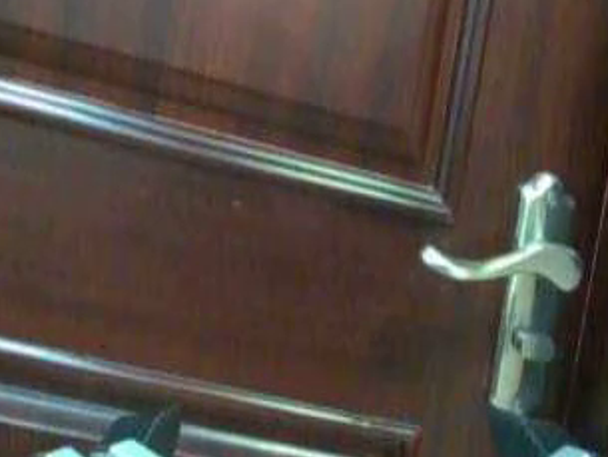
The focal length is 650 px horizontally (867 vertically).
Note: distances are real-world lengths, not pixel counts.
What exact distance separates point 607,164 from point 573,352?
0.370 ft

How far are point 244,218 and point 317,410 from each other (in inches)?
4.90

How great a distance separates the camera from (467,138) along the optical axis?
49.4 cm

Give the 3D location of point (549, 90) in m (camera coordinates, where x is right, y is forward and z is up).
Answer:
(0.189, 0.496, 0.079)

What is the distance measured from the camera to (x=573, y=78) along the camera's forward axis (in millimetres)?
497

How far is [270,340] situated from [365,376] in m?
0.077

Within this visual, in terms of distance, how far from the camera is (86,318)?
0.480 metres

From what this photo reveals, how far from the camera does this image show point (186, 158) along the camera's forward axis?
47.4 cm

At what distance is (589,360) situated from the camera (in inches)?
19.54

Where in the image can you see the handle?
(515, 272)

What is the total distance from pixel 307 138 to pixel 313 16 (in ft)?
0.219

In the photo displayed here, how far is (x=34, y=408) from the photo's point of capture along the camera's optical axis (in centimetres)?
48.4

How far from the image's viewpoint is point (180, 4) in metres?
0.465

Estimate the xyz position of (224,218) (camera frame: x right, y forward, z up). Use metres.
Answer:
(-0.058, 0.481, 0.006)

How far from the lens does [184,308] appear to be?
19.12 inches
